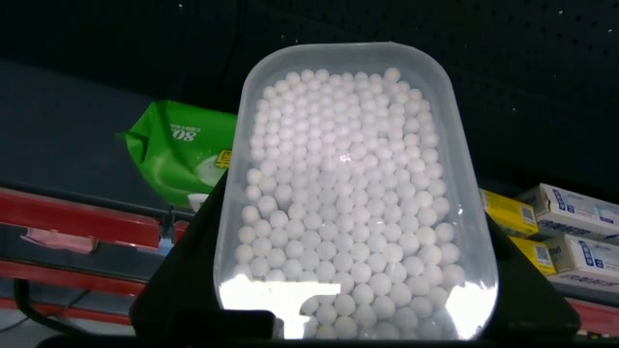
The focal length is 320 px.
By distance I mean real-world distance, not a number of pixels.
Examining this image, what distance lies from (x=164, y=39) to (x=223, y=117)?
230 millimetres

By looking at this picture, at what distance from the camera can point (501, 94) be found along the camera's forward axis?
485 millimetres

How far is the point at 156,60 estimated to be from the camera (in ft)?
1.275

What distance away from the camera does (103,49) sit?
0.376 m

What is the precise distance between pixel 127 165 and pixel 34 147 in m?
0.086

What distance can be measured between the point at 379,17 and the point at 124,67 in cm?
32.0

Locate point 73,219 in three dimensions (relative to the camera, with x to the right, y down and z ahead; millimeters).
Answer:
(-223, 46, 298)

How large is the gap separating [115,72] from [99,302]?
0.865 metres

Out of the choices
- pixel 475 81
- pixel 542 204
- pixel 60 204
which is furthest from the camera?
pixel 475 81

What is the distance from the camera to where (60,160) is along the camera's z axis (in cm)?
30.9

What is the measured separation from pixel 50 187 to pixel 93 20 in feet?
0.724

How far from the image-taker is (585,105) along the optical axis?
19.28 inches

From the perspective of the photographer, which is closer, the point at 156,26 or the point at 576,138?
the point at 156,26

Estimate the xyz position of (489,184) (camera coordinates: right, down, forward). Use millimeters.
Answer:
(252, 17, 441)

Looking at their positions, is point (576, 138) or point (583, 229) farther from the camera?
point (576, 138)

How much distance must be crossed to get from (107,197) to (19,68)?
0.605 feet

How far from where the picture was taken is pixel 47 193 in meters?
0.294

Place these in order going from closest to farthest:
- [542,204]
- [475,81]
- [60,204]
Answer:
[60,204] → [542,204] → [475,81]

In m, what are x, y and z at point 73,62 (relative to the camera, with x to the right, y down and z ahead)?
(-0.268, -0.124, 0.359)

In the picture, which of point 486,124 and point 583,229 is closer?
point 583,229

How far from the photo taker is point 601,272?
335mm

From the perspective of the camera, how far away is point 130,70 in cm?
37.4

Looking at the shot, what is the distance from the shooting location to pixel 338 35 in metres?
0.437
